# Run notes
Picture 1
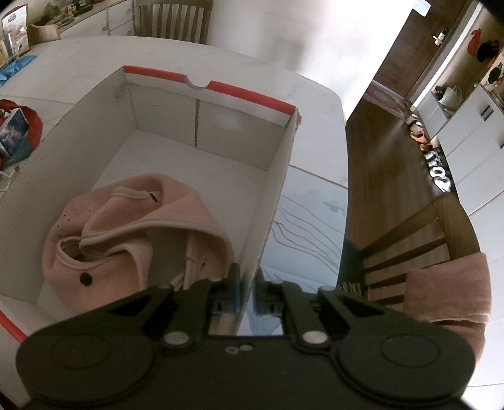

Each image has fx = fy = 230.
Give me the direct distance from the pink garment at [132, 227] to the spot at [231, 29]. 1.187 m
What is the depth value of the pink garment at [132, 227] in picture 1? 0.167 m
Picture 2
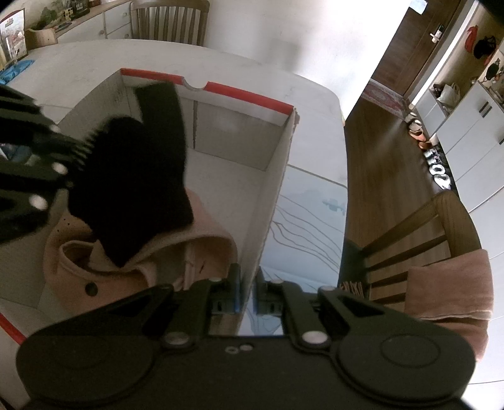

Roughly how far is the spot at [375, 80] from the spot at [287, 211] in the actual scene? 2.802 m
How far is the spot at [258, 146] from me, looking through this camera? 0.262 m
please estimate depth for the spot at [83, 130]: 0.189 m
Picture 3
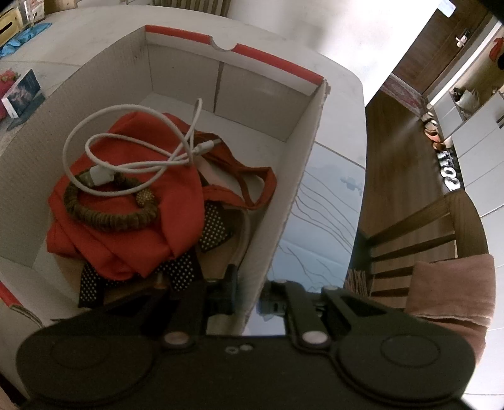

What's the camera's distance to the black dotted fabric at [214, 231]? 0.178 m
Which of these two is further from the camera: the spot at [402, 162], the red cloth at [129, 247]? The spot at [402, 162]
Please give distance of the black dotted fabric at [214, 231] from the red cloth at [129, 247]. 0.066 m
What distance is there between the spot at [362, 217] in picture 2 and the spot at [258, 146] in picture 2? 1.125 m
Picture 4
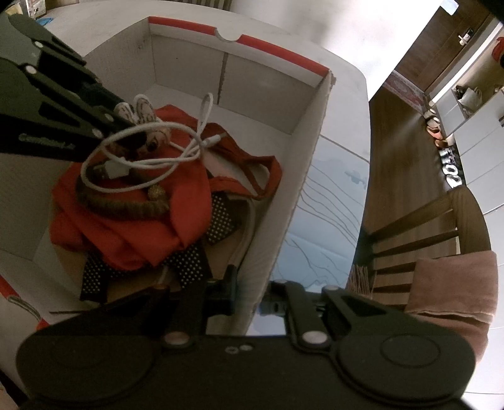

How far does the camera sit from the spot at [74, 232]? 0.130 m
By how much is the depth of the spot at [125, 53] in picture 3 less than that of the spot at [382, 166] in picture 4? 1.112 m
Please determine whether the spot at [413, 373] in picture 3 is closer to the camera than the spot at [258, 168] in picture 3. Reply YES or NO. YES
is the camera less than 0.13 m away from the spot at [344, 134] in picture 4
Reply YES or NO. NO
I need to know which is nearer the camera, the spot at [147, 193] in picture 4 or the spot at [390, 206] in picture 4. The spot at [147, 193] in picture 4
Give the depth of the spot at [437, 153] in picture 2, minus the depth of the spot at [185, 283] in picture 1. 1.391 m
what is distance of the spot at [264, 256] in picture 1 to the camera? 0.251 m
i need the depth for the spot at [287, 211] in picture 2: 0.282 m
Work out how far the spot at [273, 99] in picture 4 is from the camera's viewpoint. 0.233 m
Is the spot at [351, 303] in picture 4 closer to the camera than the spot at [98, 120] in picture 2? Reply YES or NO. YES
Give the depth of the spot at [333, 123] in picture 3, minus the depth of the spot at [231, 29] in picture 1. -0.559 m
